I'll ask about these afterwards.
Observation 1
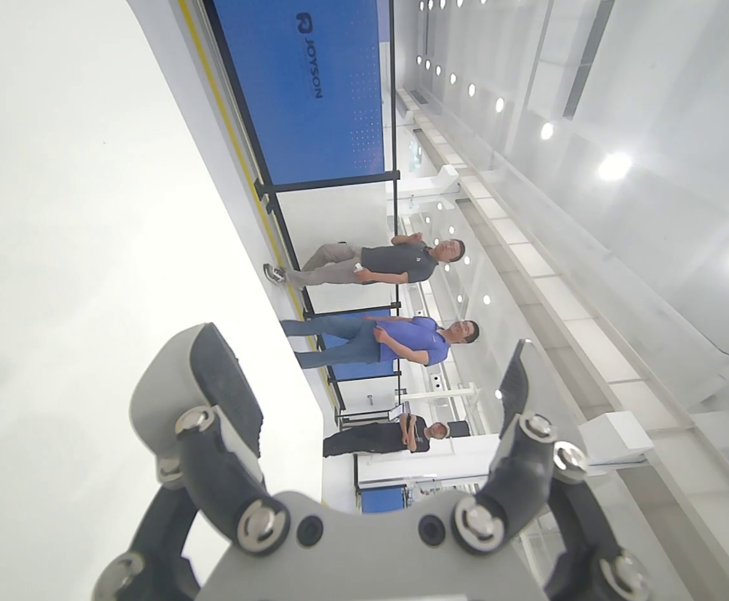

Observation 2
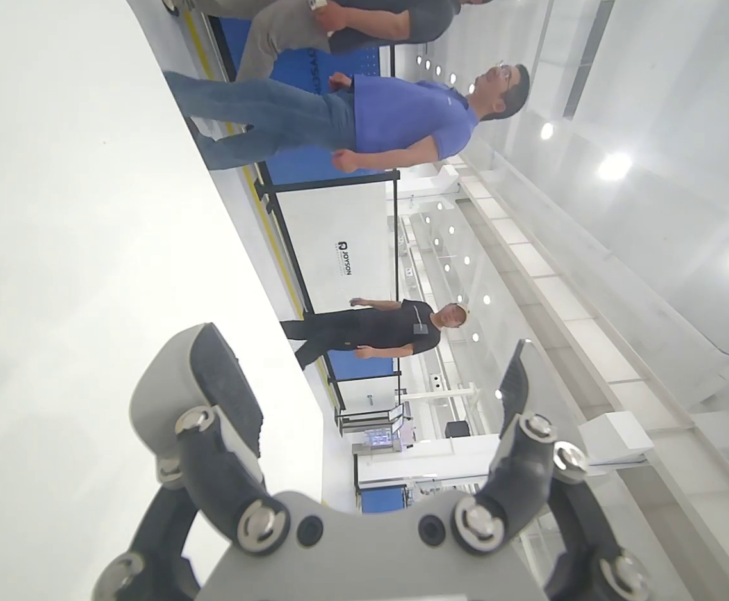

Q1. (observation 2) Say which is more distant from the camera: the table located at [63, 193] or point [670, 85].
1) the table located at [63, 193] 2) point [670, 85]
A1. 2

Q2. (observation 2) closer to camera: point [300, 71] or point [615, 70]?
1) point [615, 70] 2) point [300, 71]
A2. 2

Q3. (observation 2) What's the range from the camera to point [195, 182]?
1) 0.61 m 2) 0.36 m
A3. 2

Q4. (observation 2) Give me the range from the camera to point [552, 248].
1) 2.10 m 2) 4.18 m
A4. 2

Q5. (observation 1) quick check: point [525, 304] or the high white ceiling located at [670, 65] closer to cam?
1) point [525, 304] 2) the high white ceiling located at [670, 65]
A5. 2

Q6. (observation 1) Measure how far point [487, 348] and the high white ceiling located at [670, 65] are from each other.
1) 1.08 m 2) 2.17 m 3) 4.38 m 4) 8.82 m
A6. 3

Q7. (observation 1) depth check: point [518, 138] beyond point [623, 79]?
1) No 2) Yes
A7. 2

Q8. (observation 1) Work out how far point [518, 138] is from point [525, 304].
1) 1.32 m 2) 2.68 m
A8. 2

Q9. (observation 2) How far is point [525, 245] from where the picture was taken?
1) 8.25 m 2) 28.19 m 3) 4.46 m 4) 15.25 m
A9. 3

